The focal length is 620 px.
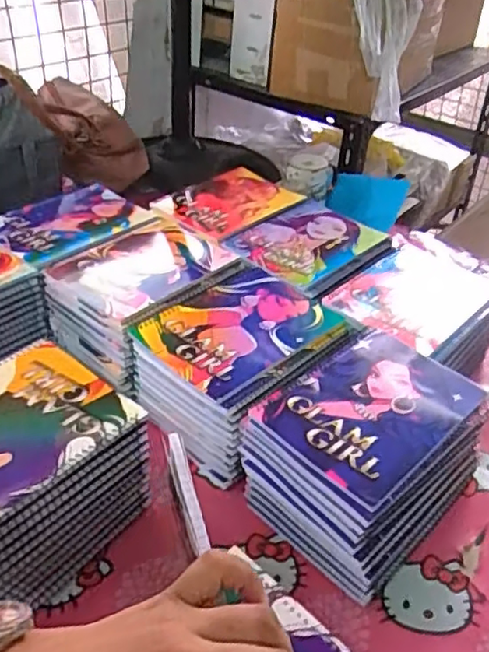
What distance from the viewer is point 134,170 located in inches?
44.31

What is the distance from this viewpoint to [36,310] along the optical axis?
2.599 ft

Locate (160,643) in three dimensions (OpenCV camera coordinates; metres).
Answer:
(-0.035, 0.136, 0.287)

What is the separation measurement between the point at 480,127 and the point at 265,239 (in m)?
1.241

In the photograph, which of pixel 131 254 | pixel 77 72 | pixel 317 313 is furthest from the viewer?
pixel 77 72

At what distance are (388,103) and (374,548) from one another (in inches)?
29.40

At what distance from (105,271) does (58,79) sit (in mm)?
607

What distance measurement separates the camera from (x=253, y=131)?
1651mm

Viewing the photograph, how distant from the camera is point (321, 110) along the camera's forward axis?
1174mm

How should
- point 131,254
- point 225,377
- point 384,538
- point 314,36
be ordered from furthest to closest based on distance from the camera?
point 314,36 > point 131,254 > point 225,377 > point 384,538

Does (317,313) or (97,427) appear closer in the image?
(97,427)

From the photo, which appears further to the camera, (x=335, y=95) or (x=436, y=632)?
(x=335, y=95)

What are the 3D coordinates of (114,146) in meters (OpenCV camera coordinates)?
(-0.224, -0.310, 1.065)

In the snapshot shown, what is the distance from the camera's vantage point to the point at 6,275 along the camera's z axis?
76.2cm

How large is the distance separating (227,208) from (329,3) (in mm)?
434

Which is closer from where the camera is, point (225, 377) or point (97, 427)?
point (97, 427)

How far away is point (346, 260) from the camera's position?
82.5cm

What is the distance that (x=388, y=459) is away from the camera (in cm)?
55.7

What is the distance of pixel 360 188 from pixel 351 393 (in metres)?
0.621

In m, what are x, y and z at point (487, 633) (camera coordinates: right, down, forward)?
(0.212, 0.265, 0.557)

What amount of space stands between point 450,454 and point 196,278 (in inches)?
14.23

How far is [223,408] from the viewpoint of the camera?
612 millimetres

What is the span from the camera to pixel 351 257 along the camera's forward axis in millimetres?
831
